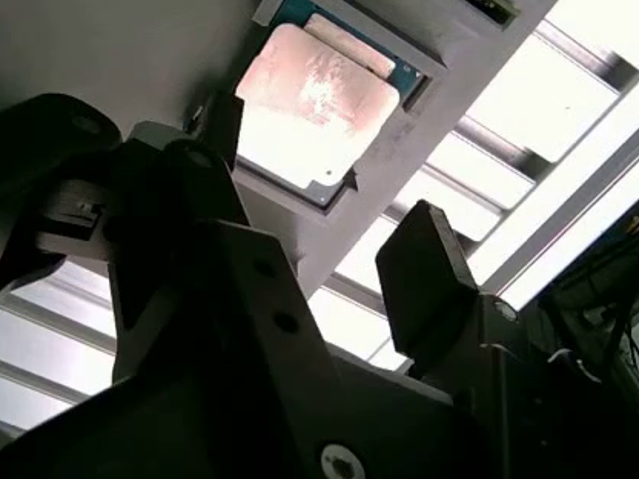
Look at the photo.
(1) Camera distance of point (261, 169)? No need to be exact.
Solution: approximately 195 mm
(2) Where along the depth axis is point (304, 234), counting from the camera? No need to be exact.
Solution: approximately 223 mm
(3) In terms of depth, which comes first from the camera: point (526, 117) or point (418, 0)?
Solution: point (418, 0)
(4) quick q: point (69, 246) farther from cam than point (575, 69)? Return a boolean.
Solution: false
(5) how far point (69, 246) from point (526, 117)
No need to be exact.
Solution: approximately 157 mm
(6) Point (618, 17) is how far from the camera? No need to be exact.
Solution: approximately 190 mm
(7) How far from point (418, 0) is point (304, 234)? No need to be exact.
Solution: approximately 89 mm
